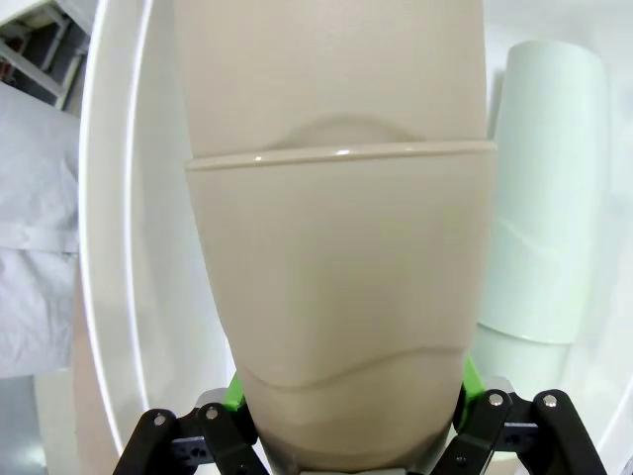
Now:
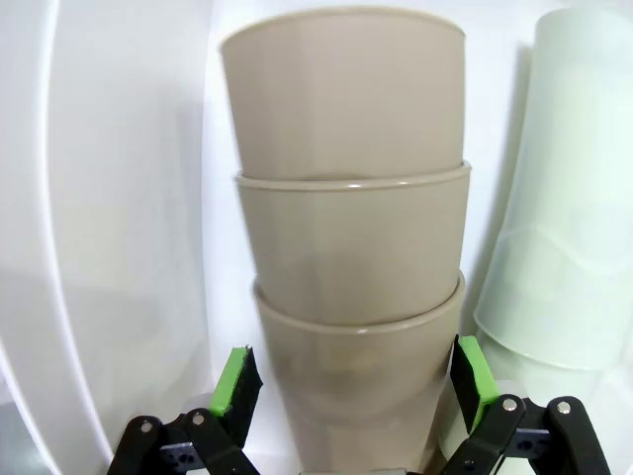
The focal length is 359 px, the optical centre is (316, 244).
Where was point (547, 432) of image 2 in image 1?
on the gripper
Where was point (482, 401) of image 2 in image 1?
on the gripper
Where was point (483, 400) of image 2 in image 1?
on the gripper
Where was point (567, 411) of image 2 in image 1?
on the gripper
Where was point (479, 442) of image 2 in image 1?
on the gripper
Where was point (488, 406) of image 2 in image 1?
on the gripper
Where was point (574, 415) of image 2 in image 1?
on the gripper
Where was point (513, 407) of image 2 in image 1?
on the gripper
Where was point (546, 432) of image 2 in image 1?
on the gripper
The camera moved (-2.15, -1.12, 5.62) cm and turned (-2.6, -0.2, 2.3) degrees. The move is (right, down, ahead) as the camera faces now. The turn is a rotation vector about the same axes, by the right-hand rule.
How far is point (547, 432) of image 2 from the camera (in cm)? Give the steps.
Same point in image 1: it moves with the camera, so can't triangulate
Depth by eye: about 7.5 cm
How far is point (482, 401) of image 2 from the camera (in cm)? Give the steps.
Same point in image 1: it moves with the camera, so can't triangulate
Depth by eye: about 9.1 cm
